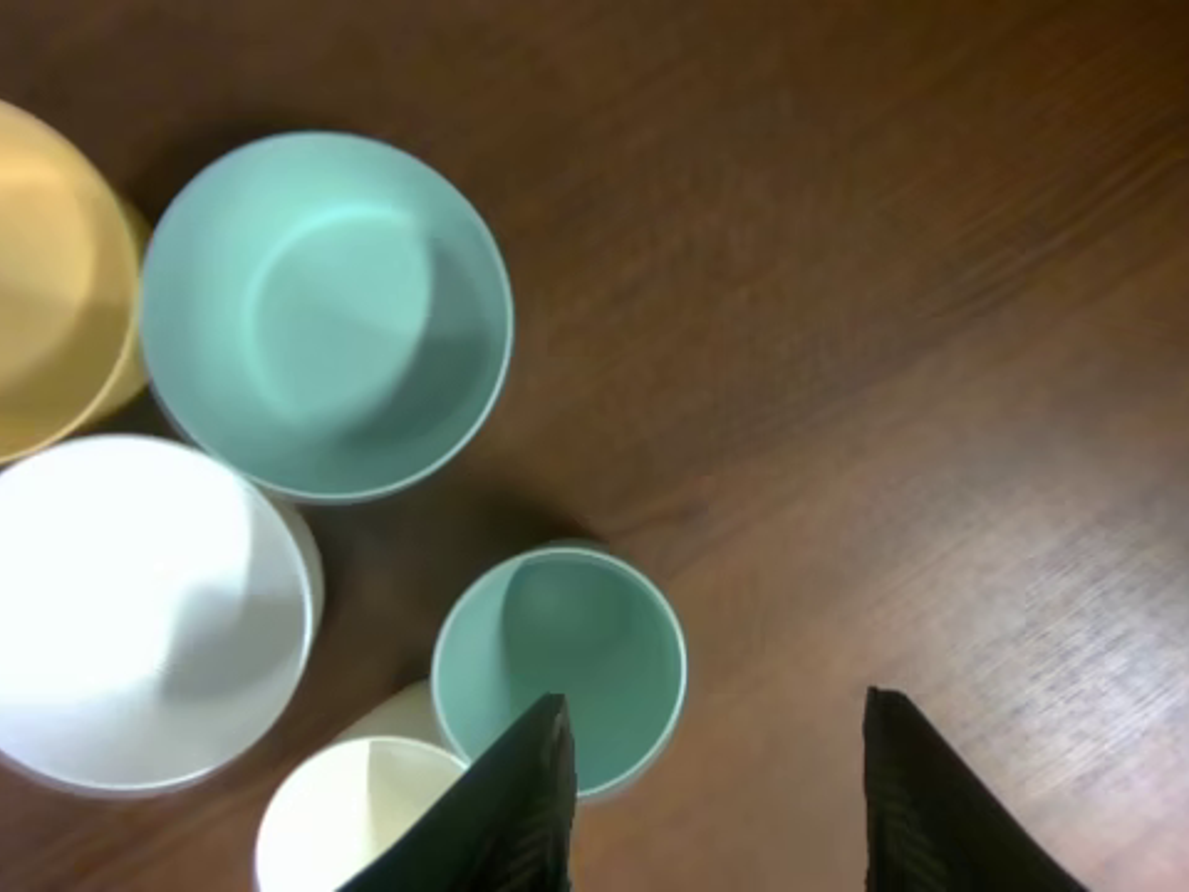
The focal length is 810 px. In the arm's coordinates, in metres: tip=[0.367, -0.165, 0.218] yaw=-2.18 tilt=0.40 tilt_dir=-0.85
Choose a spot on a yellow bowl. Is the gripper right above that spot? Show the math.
Yellow bowl: pixel (28, 231)
Spot straight below the gripper: (646, 510)
Offset right in the picture: about -0.225 m
Offset up in the picture: about 0.103 m
Picture right, in the arm's axes = (cos(yaw), sin(yaw)) = (cos(-2.18), sin(-2.18)) = (-0.572, -0.820)
Picture up, in the arm's axes = (-sin(yaw), cos(yaw)) = (0.820, -0.572)
Move = offset right * picture right + offset up * picture up = -0.225 * (-0.572, -0.820) + 0.103 * (0.820, -0.572) = (0.213, 0.126) m
Goal = tip + move = (0.367, -0.165) + (0.213, 0.126) = (0.580, -0.039) m
Distance to move = sqrt(0.213^2 + 0.126^2) = 0.247 m
Lined up (within 0.02 m)? 0.247 >= 0.02, so no
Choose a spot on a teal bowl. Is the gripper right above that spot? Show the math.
Teal bowl: pixel (325, 283)
Spot straight below the gripper: (646, 510)
Offset right in the picture: about -0.121 m
Offset up in the picture: about 0.086 m
Picture right, in the arm's axes = (cos(yaw), sin(yaw)) = (cos(-2.18), sin(-2.18)) = (-0.572, -0.820)
Picture up, in the arm's axes = (-sin(yaw), cos(yaw)) = (0.820, -0.572)
Move = offset right * picture right + offset up * picture up = -0.121 * (-0.572, -0.820) + 0.086 * (0.820, -0.572) = (0.140, 0.050) m
Goal = tip + move = (0.367, -0.165) + (0.140, 0.050) = (0.507, -0.115) m
Distance to move = sqrt(0.140^2 + 0.050^2) = 0.149 m
Lined up (within 0.02 m)? 0.149 >= 0.02, so no
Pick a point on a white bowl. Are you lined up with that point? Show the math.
White bowl: pixel (127, 578)
Spot straight below the gripper: (646, 510)
Offset right in the picture: about -0.196 m
Offset up in the picture: about -0.026 m
Picture right, in the arm's axes = (cos(yaw), sin(yaw)) = (cos(-2.18), sin(-2.18)) = (-0.572, -0.820)
Picture up, in the arm's axes = (-sin(yaw), cos(yaw)) = (0.820, -0.572)
Move = offset right * picture right + offset up * picture up = -0.196 * (-0.572, -0.820) + (-0.026) * (0.820, -0.572) = (0.091, 0.176) m
Goal = tip + move = (0.367, -0.165) + (0.091, 0.176) = (0.458, 0.011) m
Distance to move = sqrt(0.091^2 + 0.176^2) = 0.198 m
Lined up (within 0.02 m)? 0.198 >= 0.02, so no
